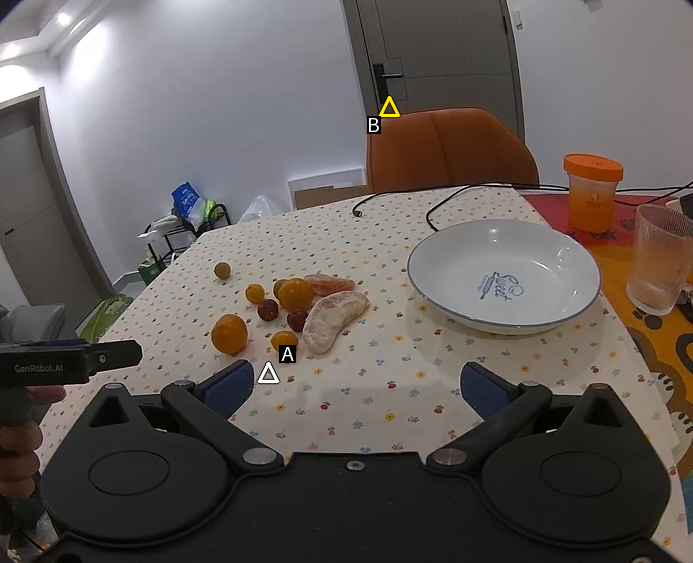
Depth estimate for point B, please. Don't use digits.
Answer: One hundred fifty-five centimetres
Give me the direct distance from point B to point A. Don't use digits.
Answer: One hundred sixty-five centimetres
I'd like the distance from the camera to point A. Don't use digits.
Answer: Twenty-nine centimetres
